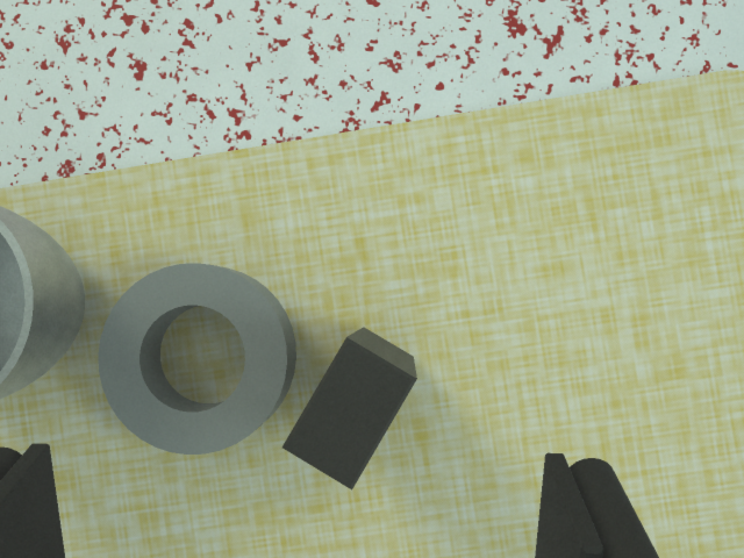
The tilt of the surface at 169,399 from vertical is 1 degree.
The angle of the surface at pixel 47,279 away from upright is 2 degrees.
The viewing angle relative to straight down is 3 degrees.
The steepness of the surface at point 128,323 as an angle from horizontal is 0 degrees.
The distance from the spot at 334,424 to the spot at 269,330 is 6.2 centimeters.
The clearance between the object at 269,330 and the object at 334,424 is 1.1 centimeters.
